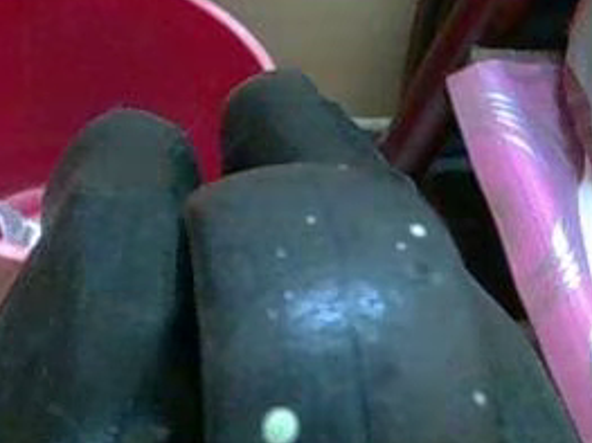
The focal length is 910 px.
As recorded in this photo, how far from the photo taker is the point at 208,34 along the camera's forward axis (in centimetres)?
67.7

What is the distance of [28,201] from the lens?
820 mm

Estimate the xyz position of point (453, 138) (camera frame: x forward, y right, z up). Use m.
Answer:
(0.713, 0.116, 0.064)

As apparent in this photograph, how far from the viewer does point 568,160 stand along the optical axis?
59.6 centimetres

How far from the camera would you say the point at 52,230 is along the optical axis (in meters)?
0.069

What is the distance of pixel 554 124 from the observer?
610mm

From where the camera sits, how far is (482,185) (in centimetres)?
61.5

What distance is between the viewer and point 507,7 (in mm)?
618

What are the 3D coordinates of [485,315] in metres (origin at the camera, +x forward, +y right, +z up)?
(0.077, 0.015, -0.007)

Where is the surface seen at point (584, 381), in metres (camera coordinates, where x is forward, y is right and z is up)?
(0.541, 0.153, -0.084)

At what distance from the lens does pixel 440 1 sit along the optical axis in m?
0.696

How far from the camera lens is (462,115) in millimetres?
633
